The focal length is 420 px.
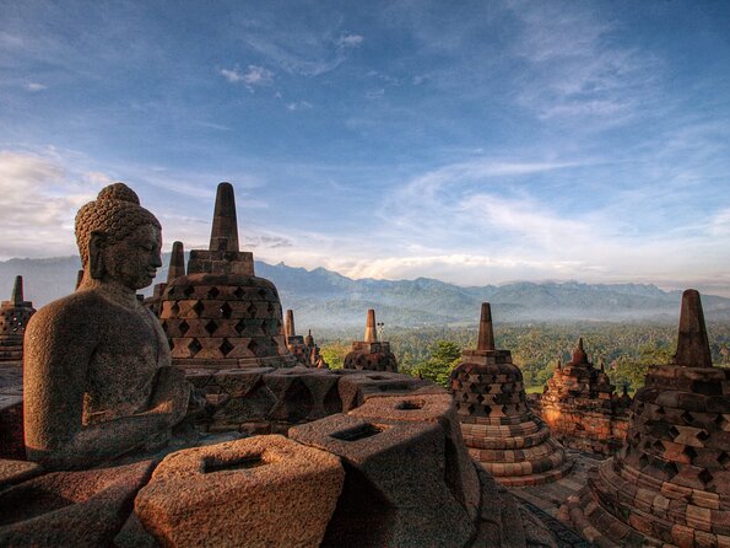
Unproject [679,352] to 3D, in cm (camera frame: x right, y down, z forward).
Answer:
(438, 109, 570)

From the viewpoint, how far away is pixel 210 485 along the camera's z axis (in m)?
1.45

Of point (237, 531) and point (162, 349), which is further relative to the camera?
point (162, 349)

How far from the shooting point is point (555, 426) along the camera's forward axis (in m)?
13.2

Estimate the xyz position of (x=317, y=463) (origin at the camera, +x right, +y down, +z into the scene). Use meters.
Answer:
(-0.19, 0.76, 1.69)

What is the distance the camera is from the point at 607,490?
18.4ft

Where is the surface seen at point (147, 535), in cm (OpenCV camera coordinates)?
(-73, 88, 146)

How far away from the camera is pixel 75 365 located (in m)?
2.02

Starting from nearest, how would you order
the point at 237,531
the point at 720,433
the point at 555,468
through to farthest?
1. the point at 237,531
2. the point at 720,433
3. the point at 555,468

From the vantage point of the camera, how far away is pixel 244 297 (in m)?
5.58

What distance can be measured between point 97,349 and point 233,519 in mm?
1226

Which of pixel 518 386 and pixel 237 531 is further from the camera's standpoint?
pixel 518 386

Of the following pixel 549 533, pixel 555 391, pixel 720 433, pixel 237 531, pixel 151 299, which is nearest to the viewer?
pixel 237 531

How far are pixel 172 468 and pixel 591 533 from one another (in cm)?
596

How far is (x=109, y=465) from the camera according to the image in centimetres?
207

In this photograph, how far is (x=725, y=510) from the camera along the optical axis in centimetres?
475

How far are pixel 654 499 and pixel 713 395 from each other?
151cm

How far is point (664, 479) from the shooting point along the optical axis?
523 cm

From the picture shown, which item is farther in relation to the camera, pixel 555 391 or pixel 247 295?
pixel 555 391

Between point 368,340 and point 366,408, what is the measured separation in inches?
552

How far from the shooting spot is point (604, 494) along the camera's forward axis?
563 centimetres

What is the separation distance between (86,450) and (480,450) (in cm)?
849

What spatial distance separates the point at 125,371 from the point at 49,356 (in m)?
0.38
